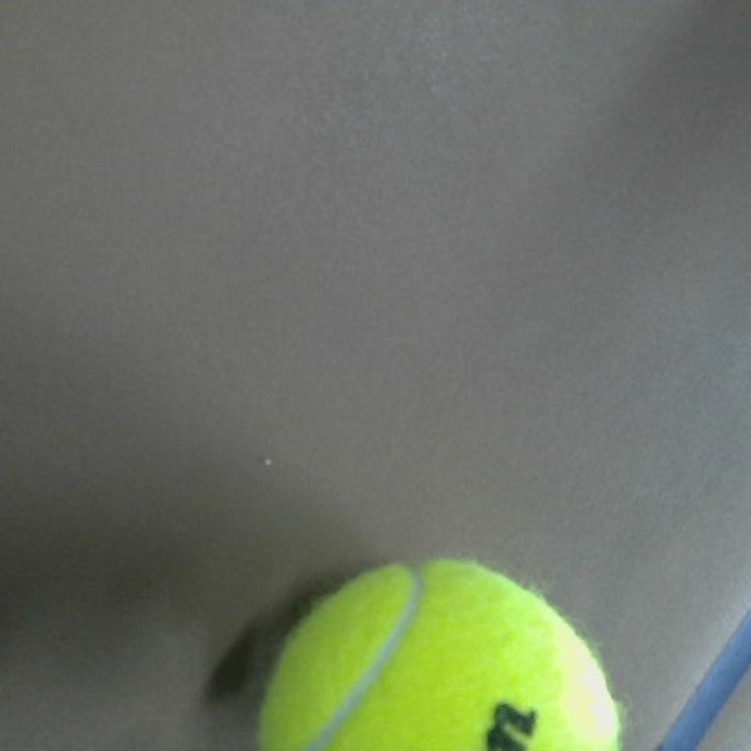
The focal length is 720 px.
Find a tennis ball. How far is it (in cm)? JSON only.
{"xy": [438, 656], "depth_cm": 12.0}
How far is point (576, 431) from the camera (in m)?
0.18
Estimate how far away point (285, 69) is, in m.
0.15
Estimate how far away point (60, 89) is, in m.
0.15
